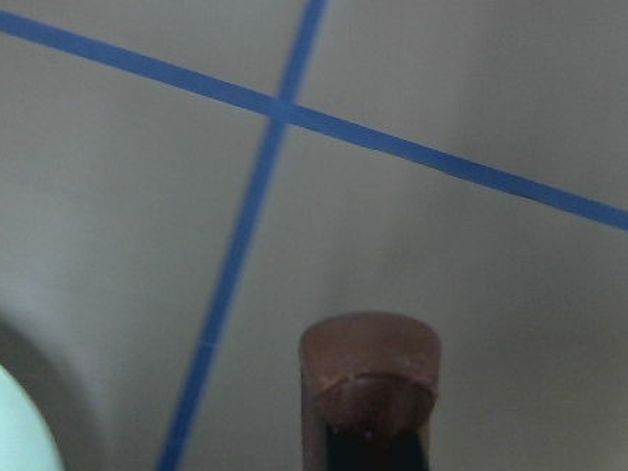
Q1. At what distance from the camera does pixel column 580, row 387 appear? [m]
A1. 0.341 m

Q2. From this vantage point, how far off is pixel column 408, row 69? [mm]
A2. 331 mm

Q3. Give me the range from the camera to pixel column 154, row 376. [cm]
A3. 31.2 cm

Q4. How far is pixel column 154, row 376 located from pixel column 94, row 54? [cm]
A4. 15.4 cm

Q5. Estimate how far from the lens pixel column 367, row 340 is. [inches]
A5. 6.0 in

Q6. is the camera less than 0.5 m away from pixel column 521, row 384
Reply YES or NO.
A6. YES

